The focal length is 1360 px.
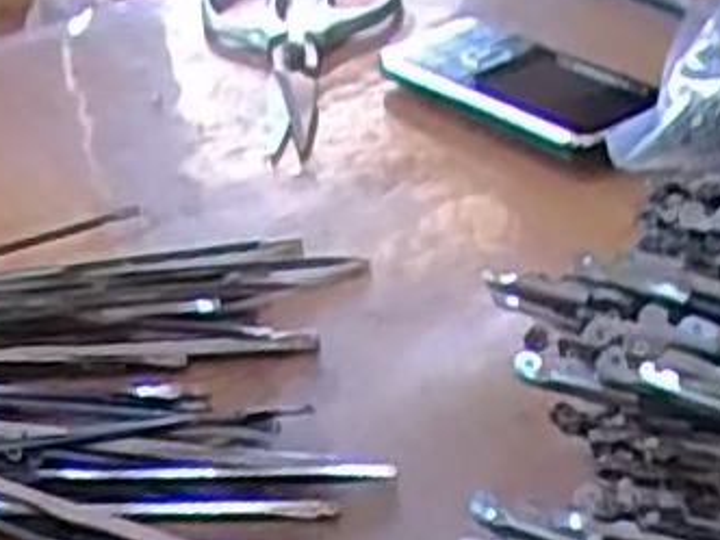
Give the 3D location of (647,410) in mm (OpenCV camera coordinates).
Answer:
(62, 30, 297)

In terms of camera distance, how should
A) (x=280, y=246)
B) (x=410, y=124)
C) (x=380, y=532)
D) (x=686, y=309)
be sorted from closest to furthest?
(x=686, y=309) → (x=380, y=532) → (x=280, y=246) → (x=410, y=124)

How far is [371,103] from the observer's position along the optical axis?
23.21 inches

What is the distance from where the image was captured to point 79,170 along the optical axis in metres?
0.557

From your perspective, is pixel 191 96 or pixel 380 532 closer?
pixel 380 532

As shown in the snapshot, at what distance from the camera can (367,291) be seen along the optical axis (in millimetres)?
463

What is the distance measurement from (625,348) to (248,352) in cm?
15.6

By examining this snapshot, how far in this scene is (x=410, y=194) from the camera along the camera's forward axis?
1.689ft

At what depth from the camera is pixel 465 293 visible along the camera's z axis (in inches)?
17.70

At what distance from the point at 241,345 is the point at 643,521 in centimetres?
17.4

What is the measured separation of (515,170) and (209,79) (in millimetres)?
156

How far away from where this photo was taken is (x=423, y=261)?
0.474m

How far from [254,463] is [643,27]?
1.263ft

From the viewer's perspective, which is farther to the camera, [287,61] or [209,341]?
[287,61]

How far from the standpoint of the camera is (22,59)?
626mm

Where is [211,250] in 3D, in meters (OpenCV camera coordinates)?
(-0.052, -0.007, 0.475)

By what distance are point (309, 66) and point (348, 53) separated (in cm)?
2.5

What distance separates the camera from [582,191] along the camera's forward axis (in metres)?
0.493

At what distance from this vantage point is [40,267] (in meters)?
0.474

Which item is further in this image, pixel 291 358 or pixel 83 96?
pixel 83 96

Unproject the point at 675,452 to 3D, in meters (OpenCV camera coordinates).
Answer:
(0.066, 0.038, 0.291)

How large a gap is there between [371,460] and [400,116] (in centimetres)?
23.4

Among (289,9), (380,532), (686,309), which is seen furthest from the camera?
(289,9)
